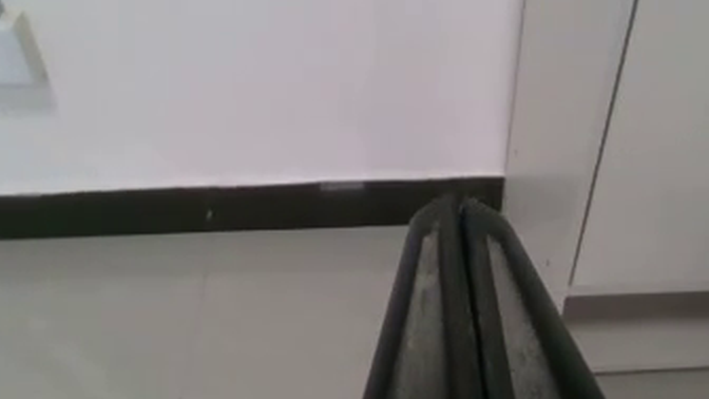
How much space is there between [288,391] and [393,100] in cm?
27.8

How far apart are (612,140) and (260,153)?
356 millimetres

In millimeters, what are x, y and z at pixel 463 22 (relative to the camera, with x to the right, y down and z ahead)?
(94, -151, 601)

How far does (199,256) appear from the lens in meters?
0.700

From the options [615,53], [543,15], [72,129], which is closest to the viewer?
[615,53]

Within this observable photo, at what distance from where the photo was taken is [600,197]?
44.6cm

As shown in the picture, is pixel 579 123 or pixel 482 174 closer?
pixel 579 123

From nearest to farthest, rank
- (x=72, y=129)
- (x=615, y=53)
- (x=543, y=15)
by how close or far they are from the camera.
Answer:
(x=615, y=53) → (x=543, y=15) → (x=72, y=129)

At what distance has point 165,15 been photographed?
1.950 feet

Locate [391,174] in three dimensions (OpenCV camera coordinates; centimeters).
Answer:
(3.7, -2.4, 68.9)

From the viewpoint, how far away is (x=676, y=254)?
482mm

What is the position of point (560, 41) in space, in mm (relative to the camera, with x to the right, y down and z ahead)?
(145, -111, 487)

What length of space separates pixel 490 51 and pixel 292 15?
0.575 ft

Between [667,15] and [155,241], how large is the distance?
0.530m

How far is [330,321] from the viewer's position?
24.96 inches

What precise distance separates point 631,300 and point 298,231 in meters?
0.335

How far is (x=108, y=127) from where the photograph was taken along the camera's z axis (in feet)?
2.143

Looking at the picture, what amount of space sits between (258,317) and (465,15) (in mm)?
327

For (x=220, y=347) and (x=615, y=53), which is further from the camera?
(x=220, y=347)

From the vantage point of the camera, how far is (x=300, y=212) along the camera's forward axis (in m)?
0.706

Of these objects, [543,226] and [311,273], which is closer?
[543,226]

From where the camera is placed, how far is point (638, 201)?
0.450 m

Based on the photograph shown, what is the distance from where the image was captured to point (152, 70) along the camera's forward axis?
0.622 meters
